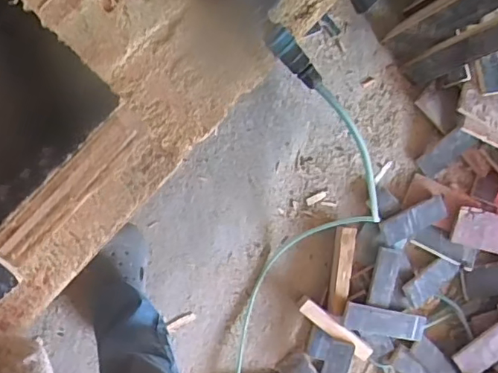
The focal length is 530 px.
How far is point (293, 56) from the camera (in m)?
0.539
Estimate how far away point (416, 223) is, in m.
1.280
